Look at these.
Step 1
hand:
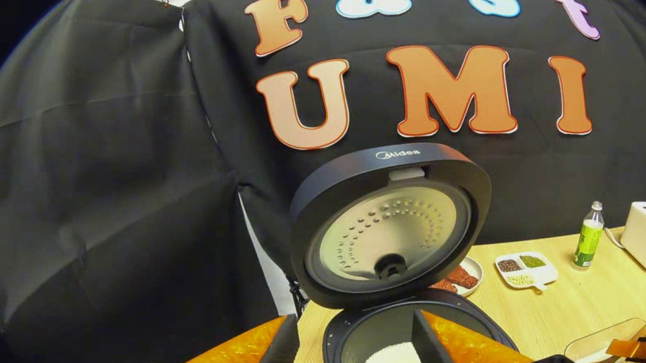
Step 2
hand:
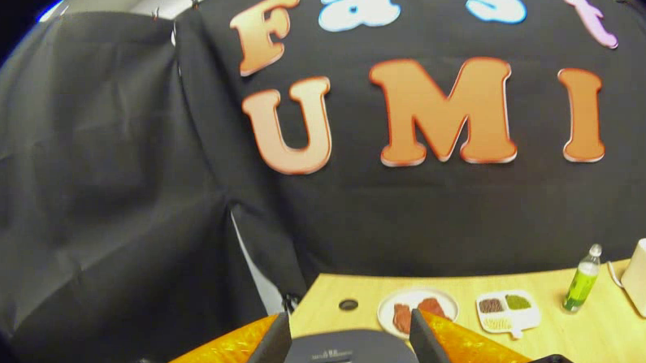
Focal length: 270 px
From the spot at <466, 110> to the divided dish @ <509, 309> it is 0.577 meters.
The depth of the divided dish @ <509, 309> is 0.439 meters.
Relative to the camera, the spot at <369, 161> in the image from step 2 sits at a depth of 0.716 meters.
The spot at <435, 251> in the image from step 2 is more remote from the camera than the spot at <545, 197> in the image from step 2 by 0.195 meters.
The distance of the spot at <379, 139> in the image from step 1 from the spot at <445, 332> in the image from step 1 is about 0.708 meters.
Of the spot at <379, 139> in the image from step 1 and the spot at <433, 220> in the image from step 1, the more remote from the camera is the spot at <379, 139> in the image from step 1.
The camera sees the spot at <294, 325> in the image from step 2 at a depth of 0.578 meters.
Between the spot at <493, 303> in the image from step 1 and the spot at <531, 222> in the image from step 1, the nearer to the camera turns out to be the spot at <493, 303> in the image from step 1.
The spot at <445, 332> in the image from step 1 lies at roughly 0.097 meters from the camera.
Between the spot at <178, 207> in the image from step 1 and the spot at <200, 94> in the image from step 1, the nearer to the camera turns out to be the spot at <178, 207> in the image from step 1.
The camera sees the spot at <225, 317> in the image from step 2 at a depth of 0.854 meters.
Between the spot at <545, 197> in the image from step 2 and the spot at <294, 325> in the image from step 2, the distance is 0.788 meters.
